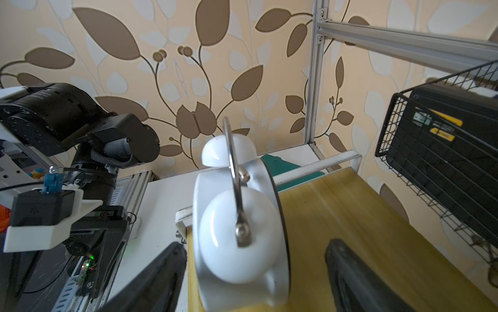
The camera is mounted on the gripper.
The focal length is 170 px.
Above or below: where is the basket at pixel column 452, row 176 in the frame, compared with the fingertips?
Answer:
Above
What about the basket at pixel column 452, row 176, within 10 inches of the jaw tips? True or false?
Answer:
True
